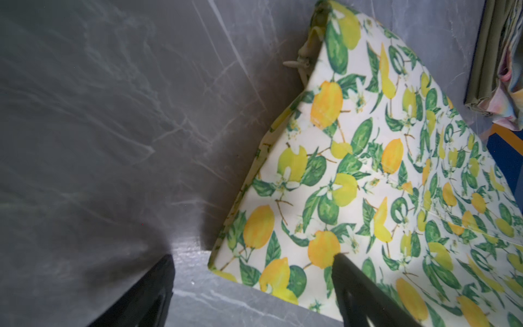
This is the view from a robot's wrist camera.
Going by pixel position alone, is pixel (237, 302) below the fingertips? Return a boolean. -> true
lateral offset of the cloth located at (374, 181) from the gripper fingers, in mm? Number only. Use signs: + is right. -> 91
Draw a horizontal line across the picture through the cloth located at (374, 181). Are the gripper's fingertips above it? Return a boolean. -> false
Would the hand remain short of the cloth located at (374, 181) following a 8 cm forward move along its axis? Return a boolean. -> false
